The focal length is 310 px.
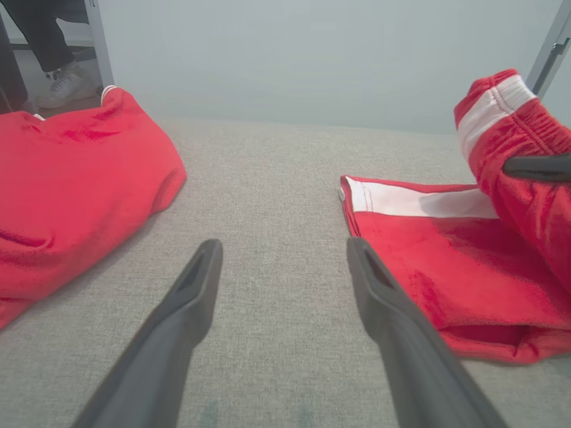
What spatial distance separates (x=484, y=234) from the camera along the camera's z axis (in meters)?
0.251

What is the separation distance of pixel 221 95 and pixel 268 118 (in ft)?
0.397

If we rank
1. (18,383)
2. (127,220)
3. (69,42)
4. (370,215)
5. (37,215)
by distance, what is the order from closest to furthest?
(18,383) → (37,215) → (127,220) → (370,215) → (69,42)

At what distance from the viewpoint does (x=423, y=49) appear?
0.669 metres

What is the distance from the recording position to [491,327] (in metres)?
0.190

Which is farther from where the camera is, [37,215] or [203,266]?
[37,215]

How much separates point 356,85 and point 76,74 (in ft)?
4.498

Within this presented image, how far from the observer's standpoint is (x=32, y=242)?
179mm

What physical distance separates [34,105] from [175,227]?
147.3 cm

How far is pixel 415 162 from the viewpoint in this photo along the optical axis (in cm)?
36.3

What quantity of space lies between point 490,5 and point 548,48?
0.622 ft

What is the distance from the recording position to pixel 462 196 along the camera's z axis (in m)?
0.290

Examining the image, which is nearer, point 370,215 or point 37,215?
point 37,215

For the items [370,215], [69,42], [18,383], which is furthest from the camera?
[69,42]

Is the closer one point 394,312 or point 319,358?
point 394,312

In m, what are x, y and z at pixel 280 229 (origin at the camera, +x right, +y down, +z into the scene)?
(-0.004, 0.013, 0.253)

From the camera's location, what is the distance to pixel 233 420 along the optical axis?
6.25 inches

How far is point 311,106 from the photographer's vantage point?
74.9 cm

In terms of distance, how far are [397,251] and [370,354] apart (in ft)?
0.264

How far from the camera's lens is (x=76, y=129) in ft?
0.979

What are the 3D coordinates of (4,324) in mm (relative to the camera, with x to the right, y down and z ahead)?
(-160, 63, 177)

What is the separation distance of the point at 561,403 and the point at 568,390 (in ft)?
0.036

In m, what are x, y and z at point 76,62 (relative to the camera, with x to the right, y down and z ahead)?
(-0.970, -0.702, 1.429)
